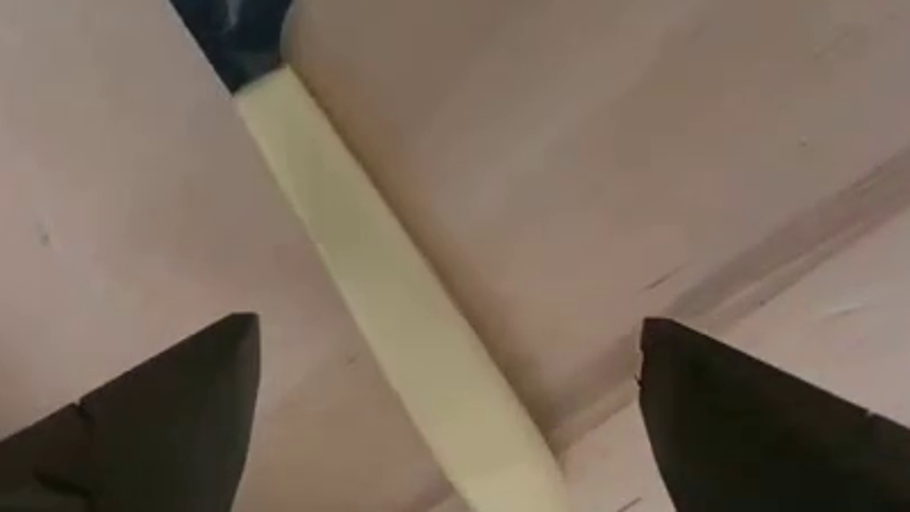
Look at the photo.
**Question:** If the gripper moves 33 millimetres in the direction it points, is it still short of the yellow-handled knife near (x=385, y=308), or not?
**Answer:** No.

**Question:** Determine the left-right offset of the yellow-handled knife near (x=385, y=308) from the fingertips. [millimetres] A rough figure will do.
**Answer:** Left by 11 millimetres.

